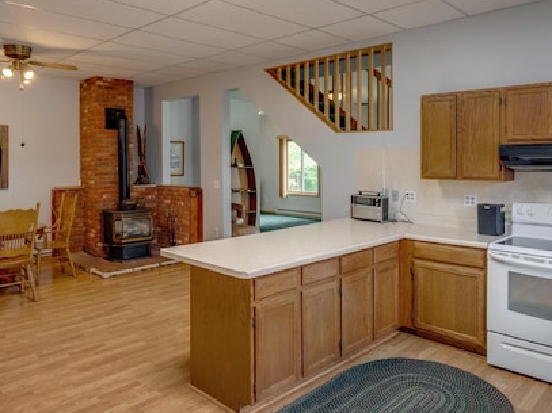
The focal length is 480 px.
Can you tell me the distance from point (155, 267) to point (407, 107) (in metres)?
3.81

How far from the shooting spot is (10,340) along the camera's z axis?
12.3ft

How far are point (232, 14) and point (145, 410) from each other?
295 cm

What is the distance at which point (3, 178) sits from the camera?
20.5 feet

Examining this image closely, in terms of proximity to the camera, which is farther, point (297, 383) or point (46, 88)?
point (46, 88)

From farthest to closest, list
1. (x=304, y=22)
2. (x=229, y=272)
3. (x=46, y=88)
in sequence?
1. (x=46, y=88)
2. (x=304, y=22)
3. (x=229, y=272)

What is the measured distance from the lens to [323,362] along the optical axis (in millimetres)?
3172

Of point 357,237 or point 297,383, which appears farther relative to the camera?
point 357,237

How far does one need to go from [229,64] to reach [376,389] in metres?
4.17

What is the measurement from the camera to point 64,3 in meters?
3.46

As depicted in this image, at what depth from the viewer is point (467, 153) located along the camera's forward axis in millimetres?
3772

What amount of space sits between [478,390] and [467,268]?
0.86m

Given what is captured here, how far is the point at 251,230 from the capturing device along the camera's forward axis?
8538 millimetres

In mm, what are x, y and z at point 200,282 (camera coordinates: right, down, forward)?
(-467, 465, 2917)

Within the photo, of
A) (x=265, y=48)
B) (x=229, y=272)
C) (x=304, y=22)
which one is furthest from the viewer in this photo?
(x=265, y=48)

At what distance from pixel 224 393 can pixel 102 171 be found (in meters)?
4.80

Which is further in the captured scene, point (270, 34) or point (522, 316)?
point (270, 34)

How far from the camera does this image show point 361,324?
11.5ft

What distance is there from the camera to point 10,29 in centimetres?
410

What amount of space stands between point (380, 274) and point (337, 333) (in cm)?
65

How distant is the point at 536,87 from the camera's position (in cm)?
339

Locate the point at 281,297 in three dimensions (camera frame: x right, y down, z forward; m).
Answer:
(0.03, 0.53, 2.82)

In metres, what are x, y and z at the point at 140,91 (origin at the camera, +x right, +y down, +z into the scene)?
(-2.18, -1.85, 7.59)
